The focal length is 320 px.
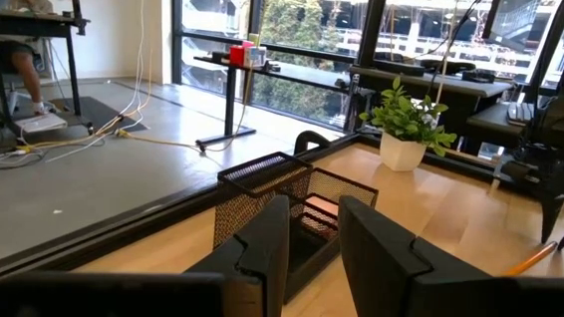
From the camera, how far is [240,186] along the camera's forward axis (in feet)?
1.075

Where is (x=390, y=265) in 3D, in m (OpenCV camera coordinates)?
(0.023, 0.023, 0.068)

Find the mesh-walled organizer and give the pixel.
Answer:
(289, 198)

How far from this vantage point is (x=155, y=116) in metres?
3.558

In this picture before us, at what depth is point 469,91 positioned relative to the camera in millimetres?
930

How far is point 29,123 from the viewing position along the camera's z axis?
2595 millimetres

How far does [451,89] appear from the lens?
960 mm

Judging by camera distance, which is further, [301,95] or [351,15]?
[301,95]

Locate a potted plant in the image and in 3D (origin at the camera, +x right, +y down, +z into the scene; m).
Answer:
(406, 129), at (0.234, -0.055, 0.606)

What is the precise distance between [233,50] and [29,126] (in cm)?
174.1

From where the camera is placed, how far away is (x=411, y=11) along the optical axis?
2.899m

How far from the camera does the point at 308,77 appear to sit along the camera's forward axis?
2.302 meters

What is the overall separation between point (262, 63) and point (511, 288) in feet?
8.401

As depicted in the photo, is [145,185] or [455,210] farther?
[145,185]

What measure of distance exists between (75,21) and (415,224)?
287.2cm

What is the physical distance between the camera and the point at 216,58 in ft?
8.562

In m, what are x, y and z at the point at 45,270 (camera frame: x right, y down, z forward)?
(-0.218, 0.103, 0.293)

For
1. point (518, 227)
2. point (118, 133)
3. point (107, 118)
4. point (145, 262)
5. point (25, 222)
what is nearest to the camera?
point (145, 262)

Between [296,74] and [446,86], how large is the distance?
1.540 m
